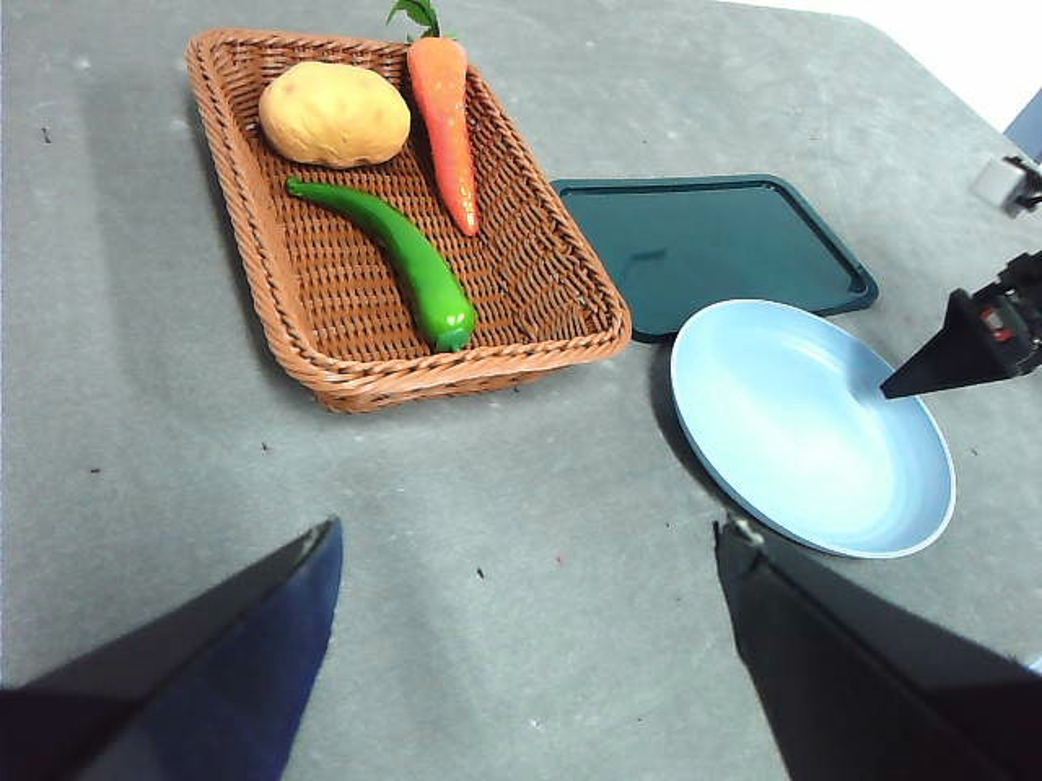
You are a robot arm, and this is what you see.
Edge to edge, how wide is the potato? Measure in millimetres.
61mm

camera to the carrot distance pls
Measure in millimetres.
489mm

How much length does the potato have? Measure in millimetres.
90mm

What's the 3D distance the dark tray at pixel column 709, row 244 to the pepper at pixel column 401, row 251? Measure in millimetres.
275mm

